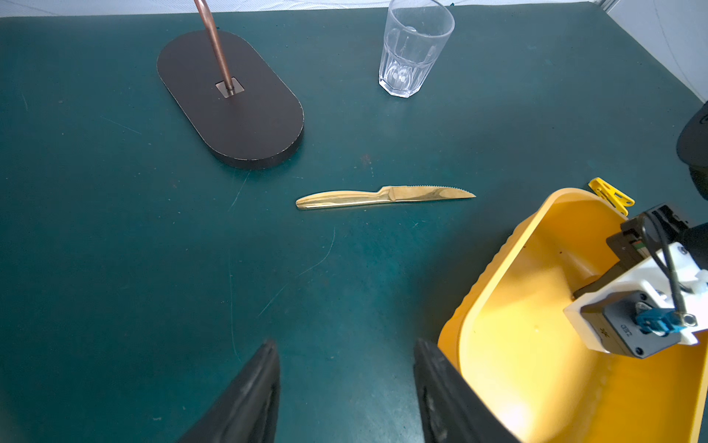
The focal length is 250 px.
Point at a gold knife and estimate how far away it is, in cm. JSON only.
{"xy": [389, 194], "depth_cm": 29.1}
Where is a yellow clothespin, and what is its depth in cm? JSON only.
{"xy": [598, 185], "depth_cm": 33.7}
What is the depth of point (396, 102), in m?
0.357
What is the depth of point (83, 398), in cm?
18.4
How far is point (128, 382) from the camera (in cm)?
19.1
